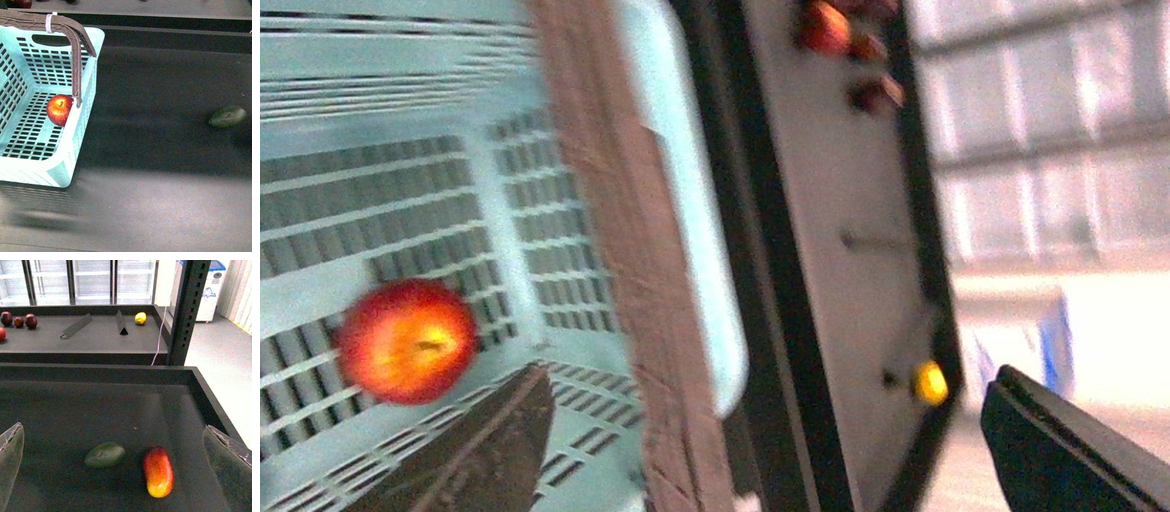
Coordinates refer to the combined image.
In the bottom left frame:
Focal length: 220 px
measured depth of the oval fruit at x=158, y=472 = 45.8 cm.
the oval fruit at x=158, y=472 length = 10.6 cm.
the oval fruit at x=158, y=472 width estimate = 6.3 cm.
